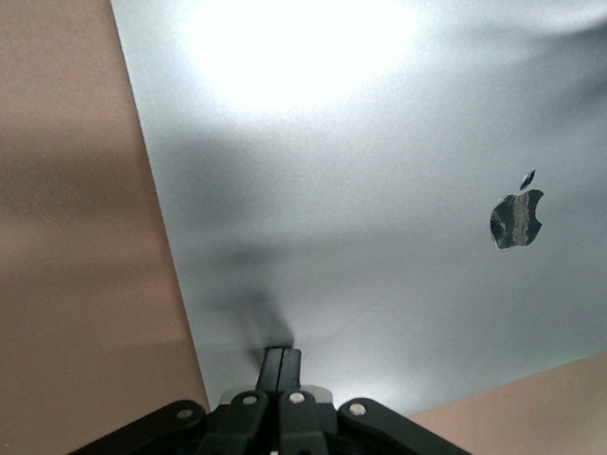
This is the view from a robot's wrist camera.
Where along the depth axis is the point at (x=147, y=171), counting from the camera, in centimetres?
13.2 cm
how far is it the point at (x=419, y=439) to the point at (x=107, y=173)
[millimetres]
129 mm
